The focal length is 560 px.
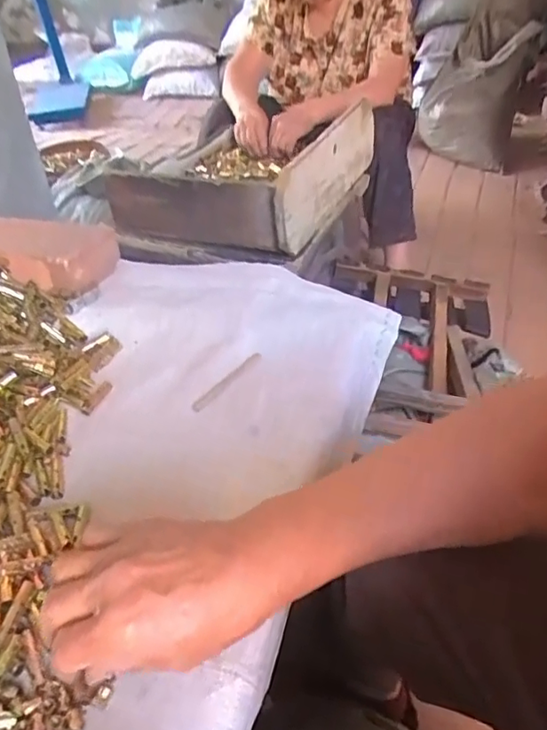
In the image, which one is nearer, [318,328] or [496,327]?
[318,328]

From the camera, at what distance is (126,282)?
2.171ft

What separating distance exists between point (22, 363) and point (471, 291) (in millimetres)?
827

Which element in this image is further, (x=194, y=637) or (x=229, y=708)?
(x=229, y=708)

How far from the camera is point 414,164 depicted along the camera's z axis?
2.110 m

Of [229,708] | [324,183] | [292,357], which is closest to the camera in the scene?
[229,708]

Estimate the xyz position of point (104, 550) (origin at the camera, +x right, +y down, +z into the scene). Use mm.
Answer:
(-95, 104, 315)

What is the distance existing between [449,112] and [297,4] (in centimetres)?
67.2

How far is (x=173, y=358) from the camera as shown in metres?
0.555

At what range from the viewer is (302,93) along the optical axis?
145.7 cm

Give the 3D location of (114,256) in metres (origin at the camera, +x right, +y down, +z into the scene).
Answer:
(-0.206, -0.140, 0.726)

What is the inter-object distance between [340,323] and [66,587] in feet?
1.204

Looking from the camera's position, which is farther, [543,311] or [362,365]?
[543,311]

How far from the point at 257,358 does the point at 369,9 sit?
3.816 ft

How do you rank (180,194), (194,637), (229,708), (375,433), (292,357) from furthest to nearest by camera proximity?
(180,194) > (375,433) > (292,357) > (229,708) > (194,637)

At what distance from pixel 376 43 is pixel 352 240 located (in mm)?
539

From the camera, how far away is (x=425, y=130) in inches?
88.71

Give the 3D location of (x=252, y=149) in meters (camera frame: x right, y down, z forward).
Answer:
(-0.047, -0.482, 1.259)

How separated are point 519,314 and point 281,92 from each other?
0.861m

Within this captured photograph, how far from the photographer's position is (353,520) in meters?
0.288

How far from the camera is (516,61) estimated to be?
1941mm

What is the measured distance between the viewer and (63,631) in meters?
0.298

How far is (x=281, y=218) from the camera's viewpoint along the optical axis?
2.932ft
